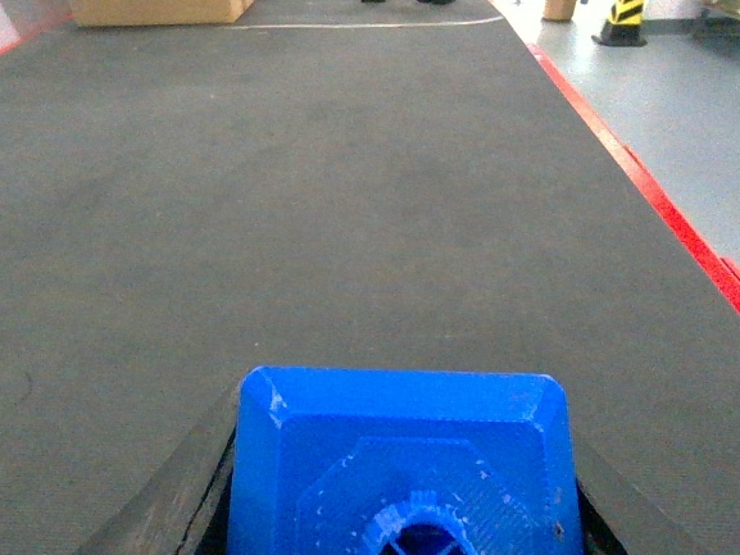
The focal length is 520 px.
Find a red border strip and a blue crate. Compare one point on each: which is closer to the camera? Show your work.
Red border strip: at (721, 269), depth ≈ 52.1 cm
Blue crate: at (359, 462), depth ≈ 6.5 cm
Comparison: 6.5 < 52.1
Closer to the camera: blue crate
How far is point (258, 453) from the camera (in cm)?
6.6
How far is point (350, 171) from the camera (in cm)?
72.5
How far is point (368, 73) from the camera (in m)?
1.047
